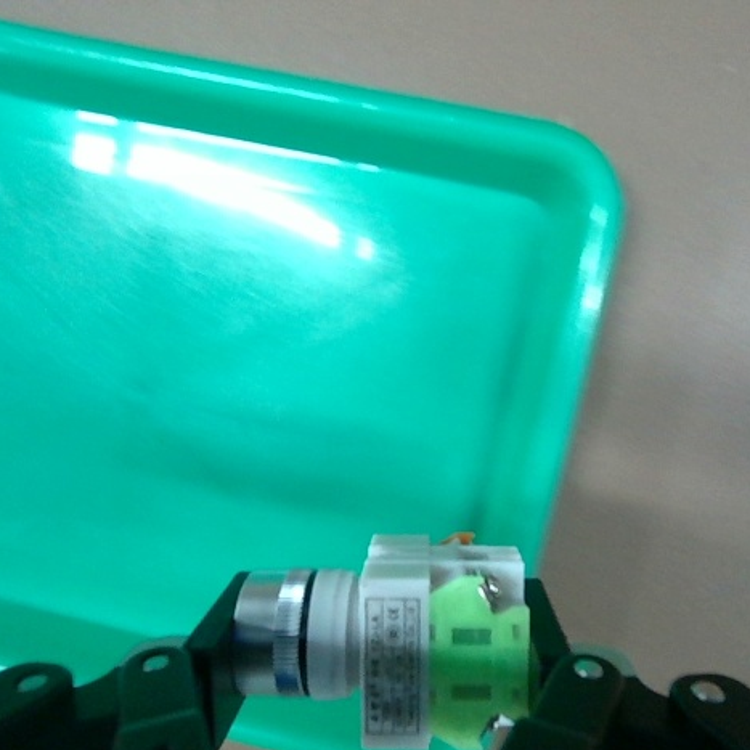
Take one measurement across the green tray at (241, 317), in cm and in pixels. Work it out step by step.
Physical size ≈ 23.0 cm
Edges: (169, 633), (272, 72)
Apparent size = √((272 − 169)² + (633 − 72)²) = 570 px
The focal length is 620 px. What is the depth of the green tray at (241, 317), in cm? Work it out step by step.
Depth = focal length × physical size ÷ apparent size = 620 × 23.0 ÷ 570 = 25.0 cm
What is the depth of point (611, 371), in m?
0.235
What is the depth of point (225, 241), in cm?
23.9
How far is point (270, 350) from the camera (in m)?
0.244
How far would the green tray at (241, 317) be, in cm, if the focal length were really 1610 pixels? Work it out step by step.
Depth = focal length × physical size ÷ apparent size = 1610 × 23.0 ÷ 570 = 65.0 cm
